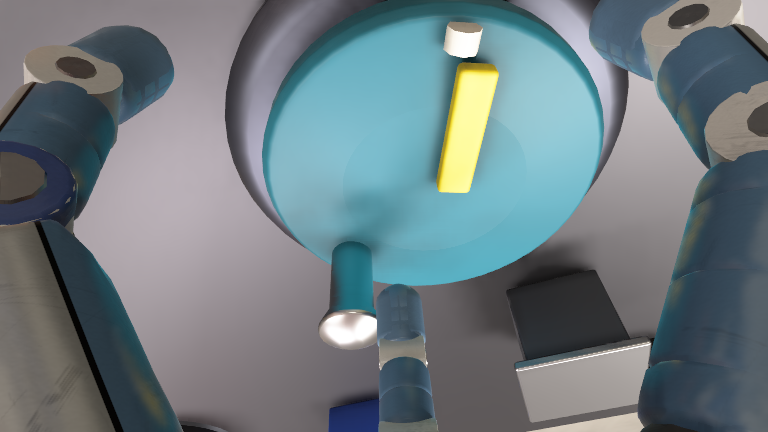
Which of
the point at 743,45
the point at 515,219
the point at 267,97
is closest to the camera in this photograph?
the point at 743,45

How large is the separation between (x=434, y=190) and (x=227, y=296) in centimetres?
17.5

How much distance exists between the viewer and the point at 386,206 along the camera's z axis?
20.5cm

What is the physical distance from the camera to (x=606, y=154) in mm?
221

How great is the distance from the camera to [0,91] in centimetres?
19.9

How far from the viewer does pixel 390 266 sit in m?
0.236

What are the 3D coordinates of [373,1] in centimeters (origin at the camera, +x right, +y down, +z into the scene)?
(-0.4, -7.8, 16.6)

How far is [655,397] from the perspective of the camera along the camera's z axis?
0.053 metres

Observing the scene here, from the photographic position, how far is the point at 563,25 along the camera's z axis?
176mm

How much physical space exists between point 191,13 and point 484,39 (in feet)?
0.378

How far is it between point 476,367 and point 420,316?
238 mm

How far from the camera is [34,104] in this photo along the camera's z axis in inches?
3.05

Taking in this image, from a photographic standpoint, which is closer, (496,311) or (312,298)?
(312,298)

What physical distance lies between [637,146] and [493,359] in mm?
212

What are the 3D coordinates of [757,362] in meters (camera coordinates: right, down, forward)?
(0.039, 0.015, 0.048)

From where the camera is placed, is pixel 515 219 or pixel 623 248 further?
pixel 623 248

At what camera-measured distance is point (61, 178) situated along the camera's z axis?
0.069 metres

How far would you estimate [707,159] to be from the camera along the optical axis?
75mm

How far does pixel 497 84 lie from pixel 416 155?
42 millimetres

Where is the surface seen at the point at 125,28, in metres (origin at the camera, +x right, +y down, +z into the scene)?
(-0.059, -0.043, 0.104)

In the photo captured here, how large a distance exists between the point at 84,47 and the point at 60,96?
19 mm

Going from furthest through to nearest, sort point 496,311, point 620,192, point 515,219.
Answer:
1. point 496,311
2. point 620,192
3. point 515,219

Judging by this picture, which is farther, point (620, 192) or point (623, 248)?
point (623, 248)
